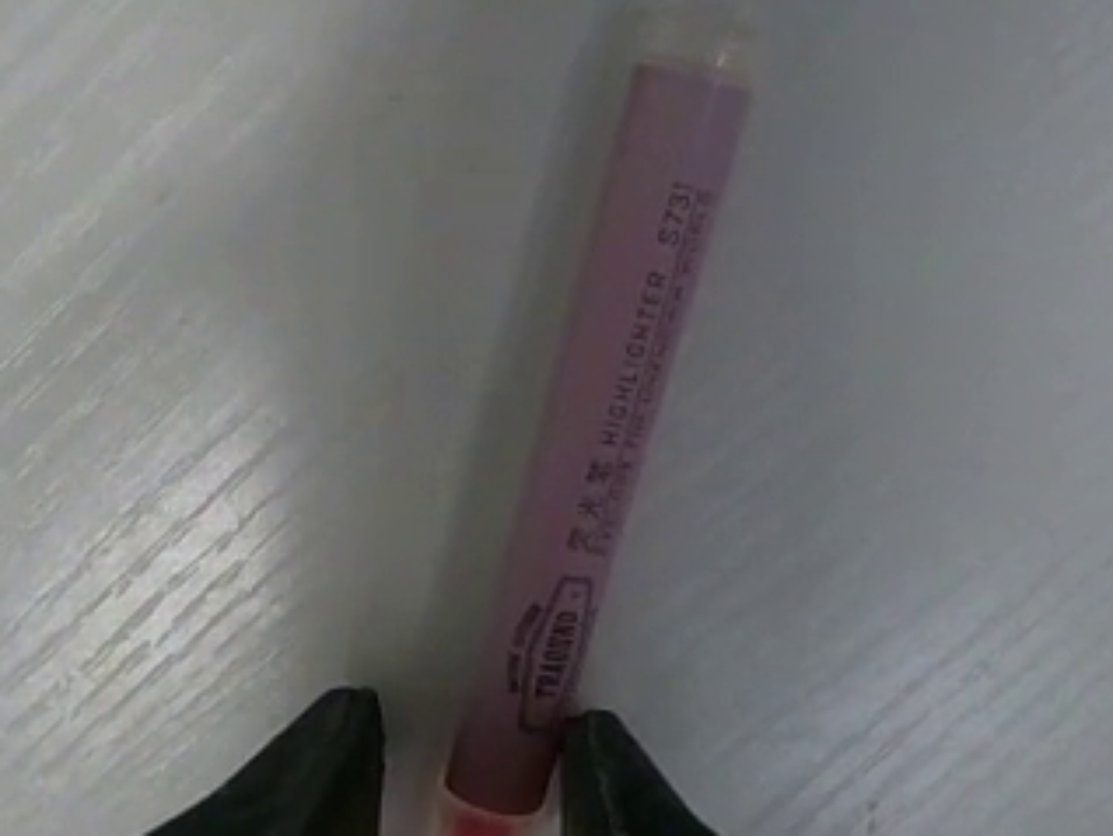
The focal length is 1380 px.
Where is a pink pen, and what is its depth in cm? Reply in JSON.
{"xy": [684, 85], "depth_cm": 12.8}
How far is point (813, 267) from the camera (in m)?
0.137
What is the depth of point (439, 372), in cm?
14.0
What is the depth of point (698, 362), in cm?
14.0
